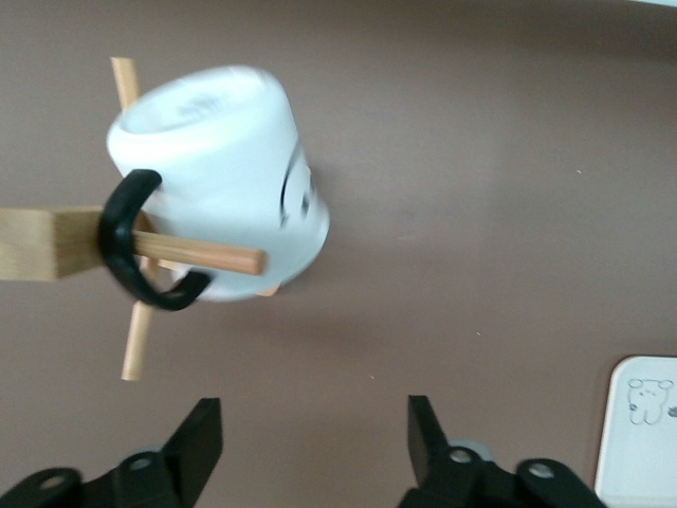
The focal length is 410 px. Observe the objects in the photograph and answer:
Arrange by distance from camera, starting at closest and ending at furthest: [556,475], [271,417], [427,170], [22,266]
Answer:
1. [556,475]
2. [22,266]
3. [427,170]
4. [271,417]

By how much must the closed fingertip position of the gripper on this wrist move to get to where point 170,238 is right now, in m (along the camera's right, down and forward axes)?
(-0.058, -0.070, 0.000)

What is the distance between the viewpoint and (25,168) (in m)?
0.46

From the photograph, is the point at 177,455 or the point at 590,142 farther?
the point at 590,142

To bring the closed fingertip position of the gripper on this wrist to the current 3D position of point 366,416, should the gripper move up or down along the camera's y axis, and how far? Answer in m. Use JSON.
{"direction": "down", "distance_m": 0.137}

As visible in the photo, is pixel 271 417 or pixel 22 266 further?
pixel 271 417

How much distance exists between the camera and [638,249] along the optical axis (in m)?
0.51

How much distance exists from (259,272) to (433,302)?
1.245ft

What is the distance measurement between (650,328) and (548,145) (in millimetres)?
272

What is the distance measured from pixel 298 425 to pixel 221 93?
17.07 inches

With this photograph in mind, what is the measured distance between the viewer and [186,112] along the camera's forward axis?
7.26 inches

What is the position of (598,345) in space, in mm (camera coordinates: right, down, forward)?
(328, 111, 520)

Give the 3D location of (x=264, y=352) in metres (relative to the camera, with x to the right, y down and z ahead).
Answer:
(-0.093, 0.115, 0.498)

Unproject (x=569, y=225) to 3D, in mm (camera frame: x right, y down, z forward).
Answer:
(278, -40, 497)

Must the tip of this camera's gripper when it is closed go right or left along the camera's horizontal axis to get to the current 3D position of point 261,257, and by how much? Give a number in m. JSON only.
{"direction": "left", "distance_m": 0.019}

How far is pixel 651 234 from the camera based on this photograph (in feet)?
1.65

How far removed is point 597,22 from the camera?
46.6 cm

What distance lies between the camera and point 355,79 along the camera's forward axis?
461 millimetres

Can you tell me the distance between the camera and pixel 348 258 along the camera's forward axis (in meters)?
0.49

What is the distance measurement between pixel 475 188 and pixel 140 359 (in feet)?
1.29

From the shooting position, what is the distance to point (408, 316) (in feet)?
1.65

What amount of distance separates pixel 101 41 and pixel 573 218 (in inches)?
22.76

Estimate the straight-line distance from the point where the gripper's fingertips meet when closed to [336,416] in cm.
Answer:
37.5

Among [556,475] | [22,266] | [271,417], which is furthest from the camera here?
[271,417]

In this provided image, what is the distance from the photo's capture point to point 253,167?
0.587 feet

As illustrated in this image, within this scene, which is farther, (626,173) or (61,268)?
(626,173)

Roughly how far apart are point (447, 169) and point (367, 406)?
1.005 ft
